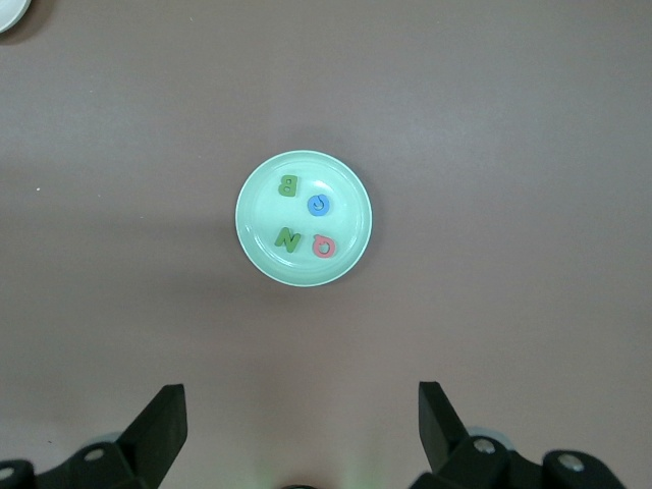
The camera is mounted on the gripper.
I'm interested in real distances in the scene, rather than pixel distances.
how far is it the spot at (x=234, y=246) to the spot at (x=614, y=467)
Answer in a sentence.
A straight line from the spot at (x=234, y=246) to the spot at (x=614, y=467) would be 0.709m long.
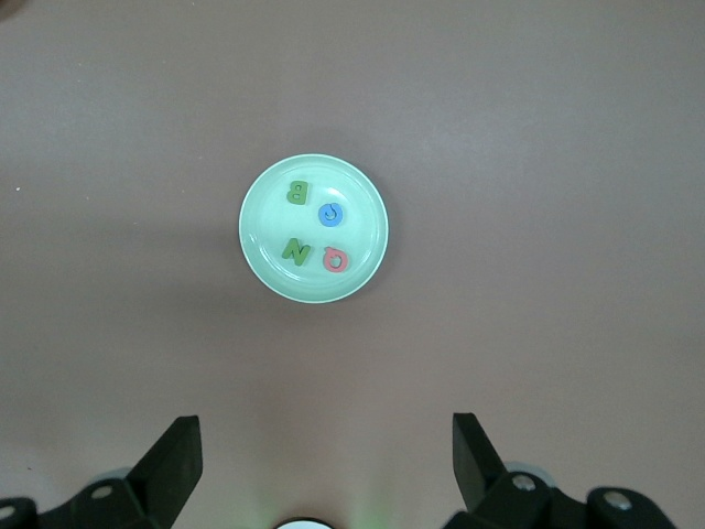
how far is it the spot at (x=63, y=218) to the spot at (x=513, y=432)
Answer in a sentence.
A straight line from the spot at (x=63, y=218) to the spot at (x=513, y=432) would be 0.727m long.
